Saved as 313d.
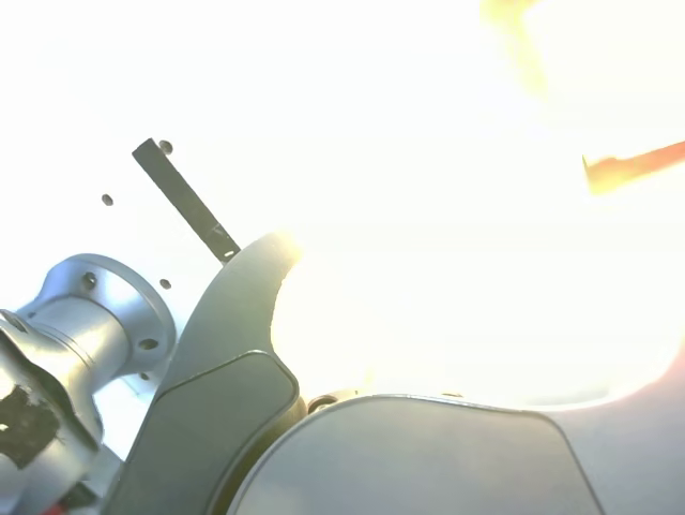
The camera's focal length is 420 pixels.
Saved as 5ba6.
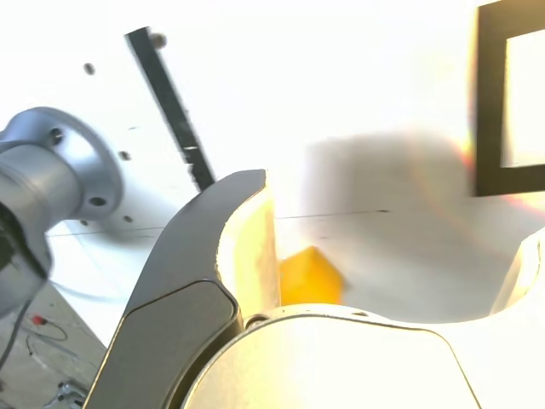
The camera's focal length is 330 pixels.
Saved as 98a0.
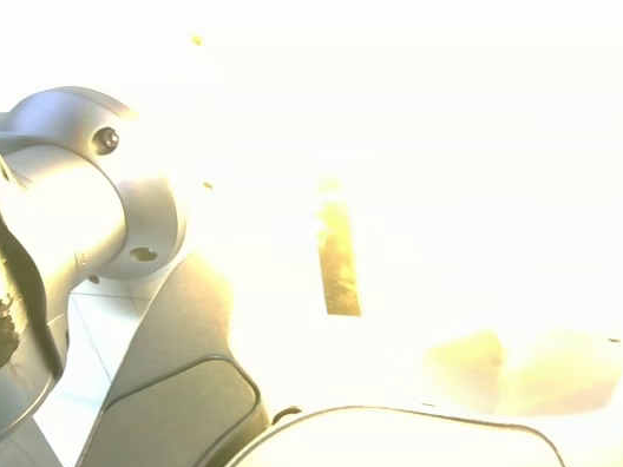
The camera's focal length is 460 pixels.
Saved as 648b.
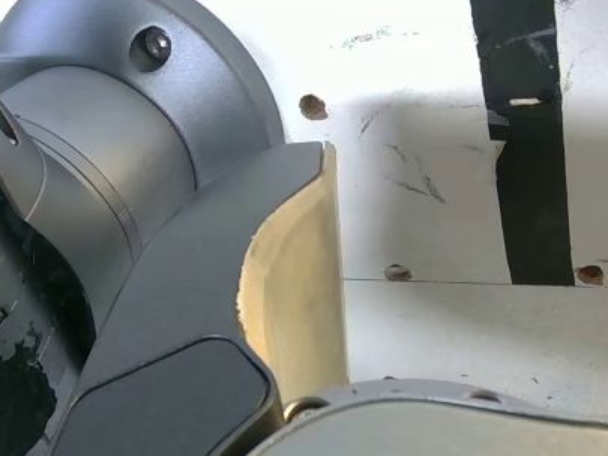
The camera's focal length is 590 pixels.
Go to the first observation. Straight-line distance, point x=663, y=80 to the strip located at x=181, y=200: 24.8 cm.
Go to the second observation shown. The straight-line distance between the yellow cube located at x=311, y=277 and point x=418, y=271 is 8.1 cm.
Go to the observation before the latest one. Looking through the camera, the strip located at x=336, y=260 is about 23.0 cm away.
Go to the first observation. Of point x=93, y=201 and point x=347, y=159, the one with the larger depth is point x=93, y=201.
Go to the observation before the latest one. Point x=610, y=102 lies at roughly 16.7 cm from the camera.
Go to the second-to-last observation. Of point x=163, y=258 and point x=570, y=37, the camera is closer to point x=570, y=37.
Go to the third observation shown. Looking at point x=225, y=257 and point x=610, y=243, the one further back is point x=225, y=257.
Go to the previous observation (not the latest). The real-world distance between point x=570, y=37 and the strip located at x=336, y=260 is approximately 13.1 cm.
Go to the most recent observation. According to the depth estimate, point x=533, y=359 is 21.9 cm from the camera.
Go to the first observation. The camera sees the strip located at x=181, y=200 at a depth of 25.6 cm.
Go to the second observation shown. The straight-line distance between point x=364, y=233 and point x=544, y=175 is 11.0 cm.
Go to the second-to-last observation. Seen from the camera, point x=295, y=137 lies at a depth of 20.5 cm.
